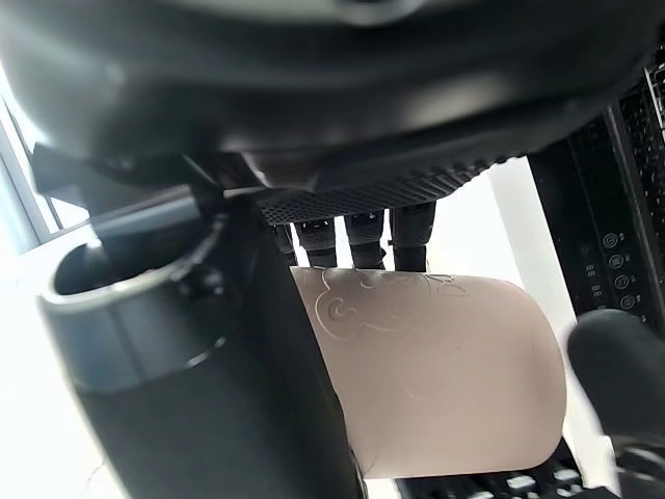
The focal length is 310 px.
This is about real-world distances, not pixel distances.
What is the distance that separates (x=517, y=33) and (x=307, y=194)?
0.054 m

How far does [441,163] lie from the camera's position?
68 millimetres

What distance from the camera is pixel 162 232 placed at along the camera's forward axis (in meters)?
0.053

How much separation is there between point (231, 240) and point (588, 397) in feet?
0.380

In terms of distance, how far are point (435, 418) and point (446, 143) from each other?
0.084 metres

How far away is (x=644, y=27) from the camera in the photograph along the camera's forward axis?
4.9 centimetres

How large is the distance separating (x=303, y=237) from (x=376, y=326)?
61mm

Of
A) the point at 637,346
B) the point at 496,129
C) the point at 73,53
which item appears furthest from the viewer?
the point at 637,346

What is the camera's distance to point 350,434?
9.2 centimetres

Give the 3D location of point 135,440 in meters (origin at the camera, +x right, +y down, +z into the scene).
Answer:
(-0.033, 0.030, 0.053)

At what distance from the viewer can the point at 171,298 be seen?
50mm

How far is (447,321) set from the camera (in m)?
0.108

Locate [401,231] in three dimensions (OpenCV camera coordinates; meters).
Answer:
(0.032, -0.013, 0.143)

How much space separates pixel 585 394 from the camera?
0.320ft

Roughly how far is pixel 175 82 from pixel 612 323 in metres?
0.131

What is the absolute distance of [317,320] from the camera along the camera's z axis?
3.81 inches

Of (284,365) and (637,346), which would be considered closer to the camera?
(284,365)

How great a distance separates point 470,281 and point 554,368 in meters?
0.040

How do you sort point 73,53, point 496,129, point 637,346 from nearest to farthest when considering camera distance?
1. point 73,53
2. point 496,129
3. point 637,346

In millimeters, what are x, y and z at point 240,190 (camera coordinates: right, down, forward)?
(-18, -14, 62)

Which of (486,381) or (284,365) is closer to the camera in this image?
(284,365)

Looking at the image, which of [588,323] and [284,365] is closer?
[284,365]

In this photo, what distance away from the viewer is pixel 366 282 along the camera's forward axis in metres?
0.107
